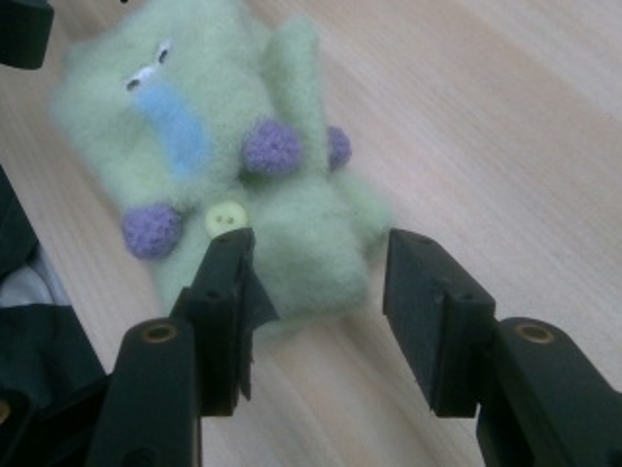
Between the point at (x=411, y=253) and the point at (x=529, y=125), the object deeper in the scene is the point at (x=529, y=125).
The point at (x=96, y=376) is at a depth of 23.0 centimetres.
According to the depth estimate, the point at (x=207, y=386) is 6.9 centimetres from the camera.
